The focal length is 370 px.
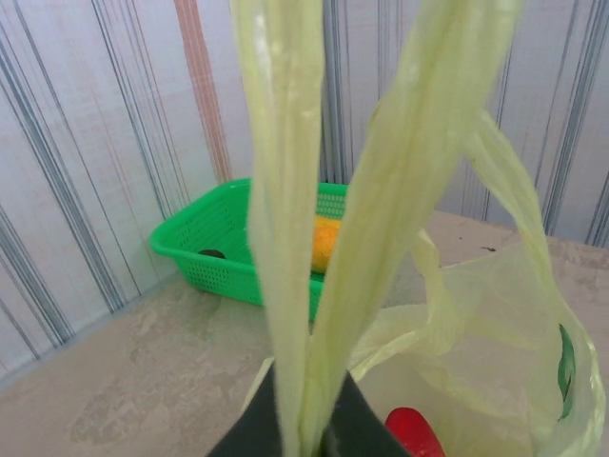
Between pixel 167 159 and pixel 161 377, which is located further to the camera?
pixel 167 159

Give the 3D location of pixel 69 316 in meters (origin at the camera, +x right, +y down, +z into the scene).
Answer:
(-0.345, 0.135, 0.548)

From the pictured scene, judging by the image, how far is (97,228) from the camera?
0.553 m

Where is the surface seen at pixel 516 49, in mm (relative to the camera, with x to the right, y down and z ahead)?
(348, -284, 592)

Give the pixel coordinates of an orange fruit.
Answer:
(325, 243)

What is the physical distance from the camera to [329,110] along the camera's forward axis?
0.862 m

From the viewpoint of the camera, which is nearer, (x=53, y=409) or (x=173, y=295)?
(x=53, y=409)

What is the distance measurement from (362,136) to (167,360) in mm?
608

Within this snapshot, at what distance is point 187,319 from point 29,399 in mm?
203

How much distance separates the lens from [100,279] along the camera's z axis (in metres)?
0.572

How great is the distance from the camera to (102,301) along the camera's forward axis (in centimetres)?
58.1

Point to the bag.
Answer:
[495,362]

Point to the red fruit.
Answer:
(414, 433)

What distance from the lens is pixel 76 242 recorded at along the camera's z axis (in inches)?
21.00

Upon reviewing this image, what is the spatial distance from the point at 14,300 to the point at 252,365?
33.2 centimetres

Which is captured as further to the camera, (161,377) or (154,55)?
(154,55)

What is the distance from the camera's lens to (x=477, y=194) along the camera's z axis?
2.404 ft

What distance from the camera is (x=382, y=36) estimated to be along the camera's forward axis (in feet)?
2.353

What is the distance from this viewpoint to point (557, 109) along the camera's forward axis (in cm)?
58.9

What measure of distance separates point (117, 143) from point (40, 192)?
124mm
